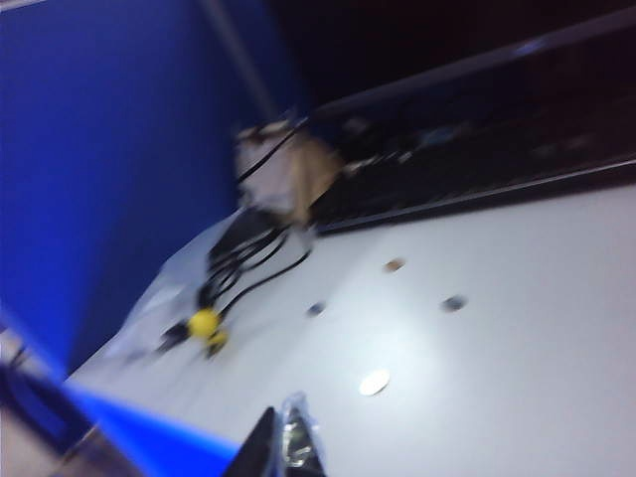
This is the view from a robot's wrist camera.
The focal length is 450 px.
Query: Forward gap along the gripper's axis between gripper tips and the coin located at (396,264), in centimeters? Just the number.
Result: 34.4
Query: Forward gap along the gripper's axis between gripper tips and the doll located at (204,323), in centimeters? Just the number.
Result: 29.7
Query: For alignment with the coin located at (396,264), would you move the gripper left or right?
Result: right
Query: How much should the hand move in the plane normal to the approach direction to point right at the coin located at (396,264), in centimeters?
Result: right by 8.1, down by 20.2
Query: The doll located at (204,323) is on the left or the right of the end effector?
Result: left
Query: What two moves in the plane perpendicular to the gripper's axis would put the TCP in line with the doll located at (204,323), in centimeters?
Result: left by 12.4, down by 24.8
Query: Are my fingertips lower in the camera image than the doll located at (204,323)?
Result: yes
